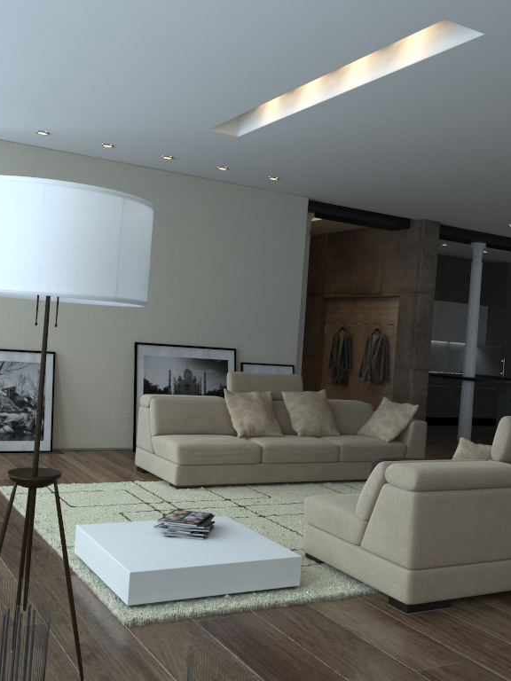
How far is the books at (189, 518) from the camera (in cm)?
432.5
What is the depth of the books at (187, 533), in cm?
432.3
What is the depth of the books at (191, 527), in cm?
432.3
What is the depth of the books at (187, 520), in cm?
432.5
